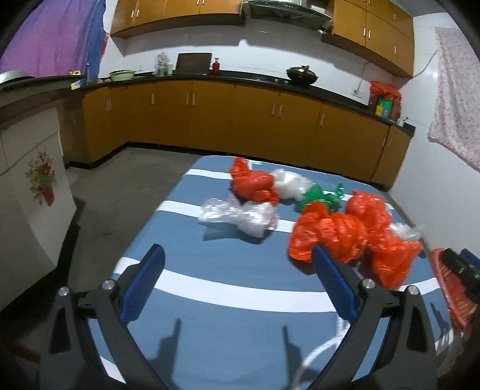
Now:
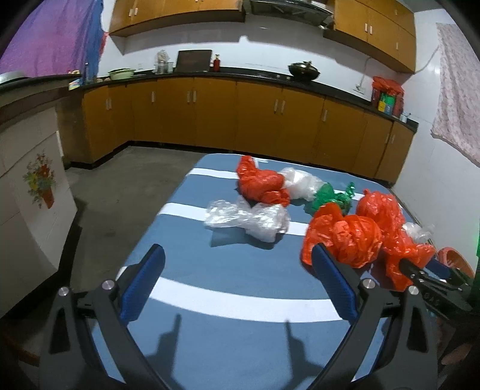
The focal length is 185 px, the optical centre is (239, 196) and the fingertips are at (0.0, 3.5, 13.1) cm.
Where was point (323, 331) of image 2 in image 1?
[308, 321]
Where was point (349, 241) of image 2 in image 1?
[333, 237]
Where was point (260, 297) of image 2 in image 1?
[249, 287]
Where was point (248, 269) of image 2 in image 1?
[237, 261]
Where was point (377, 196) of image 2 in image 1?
[365, 196]
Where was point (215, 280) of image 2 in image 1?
[206, 271]
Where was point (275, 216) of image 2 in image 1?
[264, 213]
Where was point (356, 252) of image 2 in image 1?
[340, 248]
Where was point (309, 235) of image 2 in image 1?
[295, 231]
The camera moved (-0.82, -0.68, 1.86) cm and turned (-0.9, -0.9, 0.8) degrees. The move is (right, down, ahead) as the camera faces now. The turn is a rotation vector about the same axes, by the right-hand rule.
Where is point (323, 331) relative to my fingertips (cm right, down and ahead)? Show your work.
In image 1: (308, 321)
Lens distortion: too large to triangulate
Depth ≈ 13.6 cm
Right of the camera ≈ 8.6 cm
Down from the camera ≈ 13.8 cm
From the fingertips = (right, down, depth) - fingertips = (8.6, 13.8, 13.6) - (0.0, 3.5, 13.1) = (8.6, 10.3, 0.5) cm
Between the fingers? no
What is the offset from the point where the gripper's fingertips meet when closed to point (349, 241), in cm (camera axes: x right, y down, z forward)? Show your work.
In image 1: (333, 237)
Lens distortion: too large to triangulate
Depth ≈ 18.4 cm
Right of the camera ≈ 12.9 cm
Down from the camera ≈ 5.3 cm
From the fingertips = (right, down, depth) - fingertips = (12.9, 5.3, 18.4) - (0.0, 3.5, 13.1) = (12.9, 1.8, 5.3) cm
Between the fingers? no
